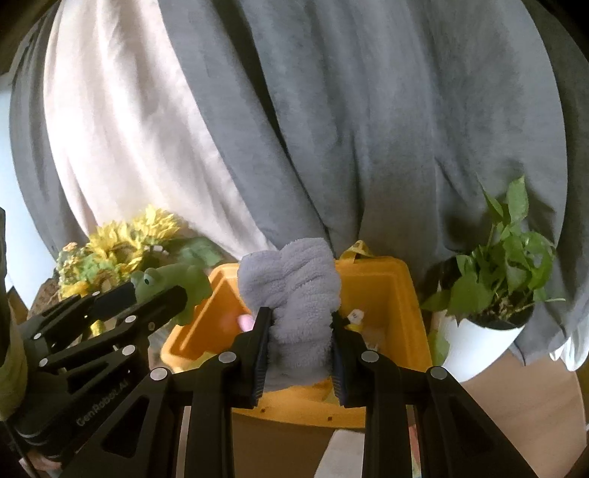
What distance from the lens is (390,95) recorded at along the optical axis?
183mm

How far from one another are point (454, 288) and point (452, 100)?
0.24 meters

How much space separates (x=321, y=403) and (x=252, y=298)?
234 millimetres

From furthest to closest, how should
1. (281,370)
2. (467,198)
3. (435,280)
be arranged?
1. (435,280)
2. (467,198)
3. (281,370)

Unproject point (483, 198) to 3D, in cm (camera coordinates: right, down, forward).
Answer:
(26.2, -6.1, 24.0)

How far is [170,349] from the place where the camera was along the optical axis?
8.77 inches

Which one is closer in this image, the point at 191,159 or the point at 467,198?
the point at 467,198

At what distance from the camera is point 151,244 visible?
0.32 m

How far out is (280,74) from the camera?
225 millimetres

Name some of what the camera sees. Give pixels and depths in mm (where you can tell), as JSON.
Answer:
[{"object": "yellow bin", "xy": [407, 294], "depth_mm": 242}, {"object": "frog", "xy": [170, 285]}, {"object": "fluffy lilac headband", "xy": [294, 286], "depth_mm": 103}, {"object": "potted green plant", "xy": [493, 279], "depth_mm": 166}]

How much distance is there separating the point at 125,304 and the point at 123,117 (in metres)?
0.35

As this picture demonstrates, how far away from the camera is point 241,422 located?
0.25 meters

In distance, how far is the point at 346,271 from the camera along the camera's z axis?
31.1cm

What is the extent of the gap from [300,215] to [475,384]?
1.245ft

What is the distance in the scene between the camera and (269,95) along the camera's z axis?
274mm

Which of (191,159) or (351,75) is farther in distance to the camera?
(191,159)

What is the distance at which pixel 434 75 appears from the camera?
203 mm

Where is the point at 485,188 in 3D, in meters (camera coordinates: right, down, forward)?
(0.255, -0.072, 0.227)
